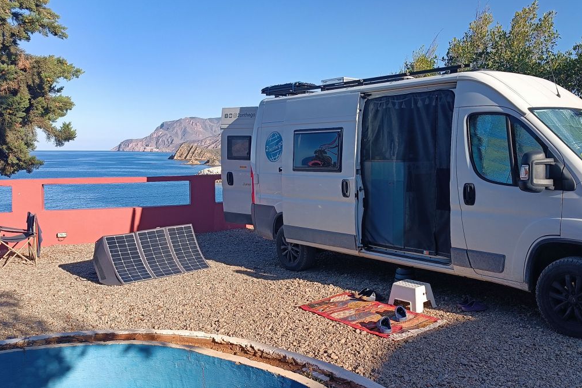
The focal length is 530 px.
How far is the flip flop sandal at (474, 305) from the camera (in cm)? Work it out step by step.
Edges: (458, 305), (486, 306)
Actual size ≈ 32.1 cm
Size in pixels = √((486 − 458)² + (306 − 305)²) = 28 px
Distance from the camera = focal length × actual size / size in pixels = 530 × 32.1 / 28 = 607.6 cm
